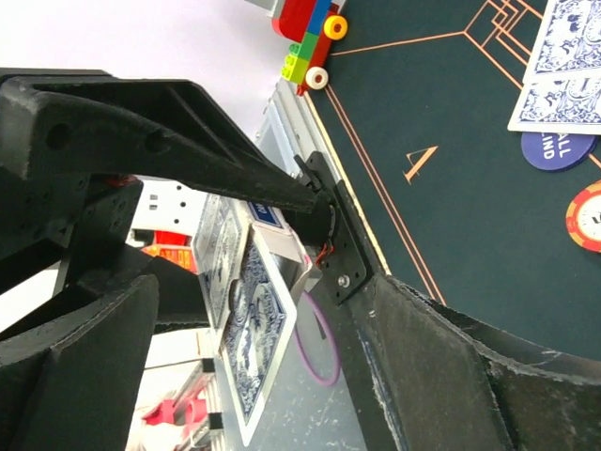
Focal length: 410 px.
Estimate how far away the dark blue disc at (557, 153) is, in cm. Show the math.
True span ≈ 2.4 cm
Endpoints: (557, 170), (559, 135)
Span in the image = √((559 - 557)² + (170 - 135)²) = 35 px
Distance = focal length · true span / span in the image = 410 · 2.4 / 35 = 28.1 cm
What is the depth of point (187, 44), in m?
0.594
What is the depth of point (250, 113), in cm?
71.2
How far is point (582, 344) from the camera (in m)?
0.249
